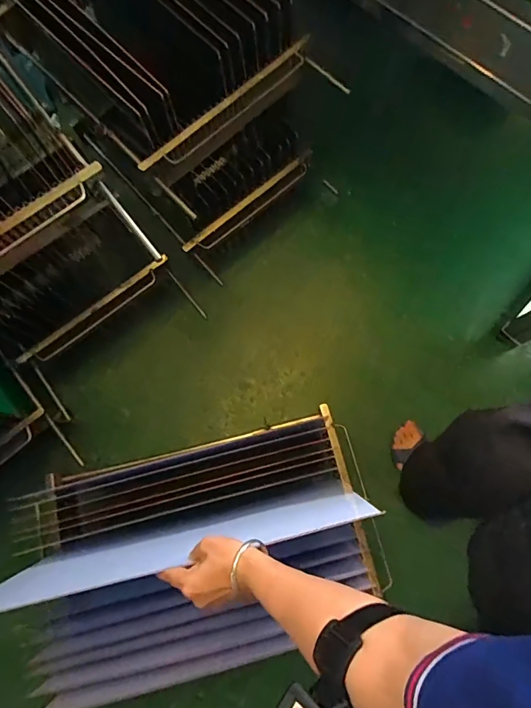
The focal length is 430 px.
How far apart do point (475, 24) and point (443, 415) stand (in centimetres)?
96.6

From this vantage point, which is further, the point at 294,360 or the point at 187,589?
the point at 294,360

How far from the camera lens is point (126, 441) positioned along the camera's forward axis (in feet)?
4.419

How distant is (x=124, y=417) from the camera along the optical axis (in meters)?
1.348

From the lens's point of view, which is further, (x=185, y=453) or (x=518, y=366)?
(x=518, y=366)

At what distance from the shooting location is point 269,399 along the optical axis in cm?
126.5

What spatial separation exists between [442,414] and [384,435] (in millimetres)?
196

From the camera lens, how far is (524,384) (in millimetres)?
1253

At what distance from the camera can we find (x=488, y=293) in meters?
1.297

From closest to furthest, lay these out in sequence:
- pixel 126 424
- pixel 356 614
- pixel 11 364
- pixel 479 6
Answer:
1. pixel 356 614
2. pixel 479 6
3. pixel 11 364
4. pixel 126 424

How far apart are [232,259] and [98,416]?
620 millimetres

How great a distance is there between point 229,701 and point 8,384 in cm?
113.5

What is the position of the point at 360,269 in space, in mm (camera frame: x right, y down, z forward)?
(301, -266, 1355)

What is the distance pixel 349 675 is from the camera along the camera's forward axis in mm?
308

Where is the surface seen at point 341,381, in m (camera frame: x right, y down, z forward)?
(0.240, 0.084, 1.339)

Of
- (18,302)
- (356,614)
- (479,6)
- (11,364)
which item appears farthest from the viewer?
(11,364)

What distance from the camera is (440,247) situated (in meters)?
1.276

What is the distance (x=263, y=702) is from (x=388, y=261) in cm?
141.6

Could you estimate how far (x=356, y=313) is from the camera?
137.4cm

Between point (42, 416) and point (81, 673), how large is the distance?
55.0 cm

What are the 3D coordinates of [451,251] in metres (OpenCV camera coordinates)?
(0.556, -0.305, 1.272)

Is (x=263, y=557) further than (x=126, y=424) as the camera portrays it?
No

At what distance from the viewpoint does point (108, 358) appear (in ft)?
4.318
